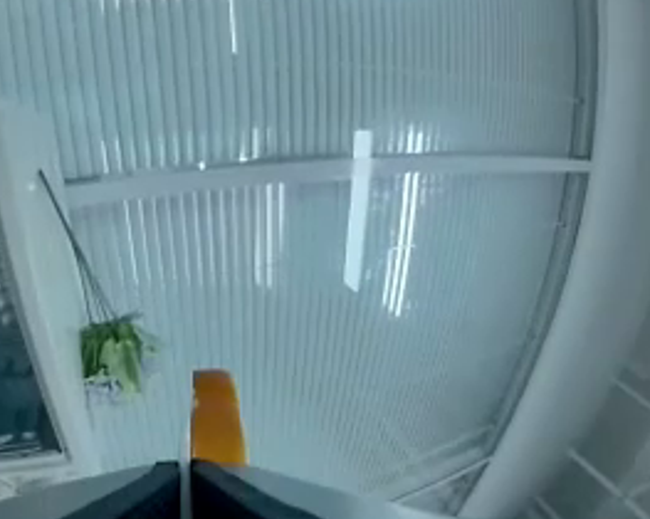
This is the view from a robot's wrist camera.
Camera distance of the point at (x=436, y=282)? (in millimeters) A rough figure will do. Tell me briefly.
Maybe 910 millimeters.
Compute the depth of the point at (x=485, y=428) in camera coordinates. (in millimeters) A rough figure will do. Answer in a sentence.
It's about 1385 millimeters away.
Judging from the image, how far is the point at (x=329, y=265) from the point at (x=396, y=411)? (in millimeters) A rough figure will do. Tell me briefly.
Best guess: 534 millimeters.
